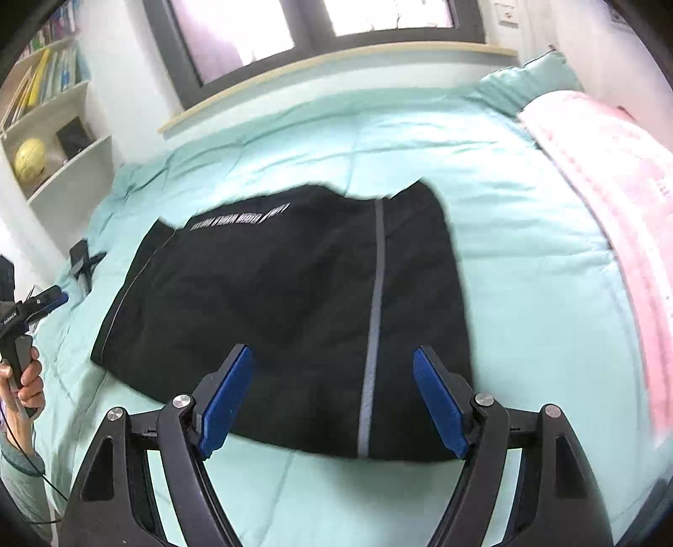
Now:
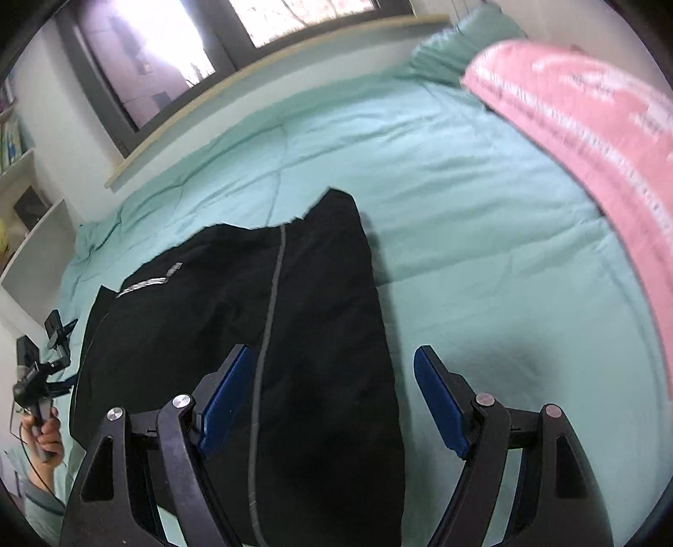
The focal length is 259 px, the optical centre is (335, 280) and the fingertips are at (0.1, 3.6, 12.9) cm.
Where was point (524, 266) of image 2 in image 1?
[550, 268]
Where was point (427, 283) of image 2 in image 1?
[482, 266]
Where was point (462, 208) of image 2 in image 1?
[509, 219]
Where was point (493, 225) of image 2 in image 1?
[531, 236]
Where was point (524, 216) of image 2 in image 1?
[554, 236]
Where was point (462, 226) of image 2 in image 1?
[509, 232]
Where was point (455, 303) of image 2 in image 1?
[502, 282]
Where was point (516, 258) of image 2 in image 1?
[545, 262]
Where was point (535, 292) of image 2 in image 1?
[556, 287]
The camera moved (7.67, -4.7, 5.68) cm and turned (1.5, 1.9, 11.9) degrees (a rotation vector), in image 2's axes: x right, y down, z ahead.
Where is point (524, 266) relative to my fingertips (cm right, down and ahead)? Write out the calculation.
Same point in image 1: (550, 268)
Lens distortion: too large to triangulate
Estimated depth ≈ 18.4 cm
Right of the camera ≈ 16.8 cm
Down from the camera ≈ -1.2 cm
From the fingertips = (right, down, depth) − fingertips = (16.8, -1.2, 18.4) − (0.1, 3.6, 12.9) = (16.7, -4.8, 5.5) cm
Between the fingers? no
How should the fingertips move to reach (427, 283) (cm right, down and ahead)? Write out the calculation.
Same point in image 1: (482, 266)
Lens distortion: too large to triangulate
Estimated depth ≈ 21.6 cm
Right of the camera ≈ 8.0 cm
Down from the camera ≈ 0.3 cm
From the fingertips = (right, down, depth) − fingertips = (8.0, 0.3, 21.6) − (0.1, 3.6, 12.9) = (7.9, -3.3, 8.7) cm
Between the fingers? no
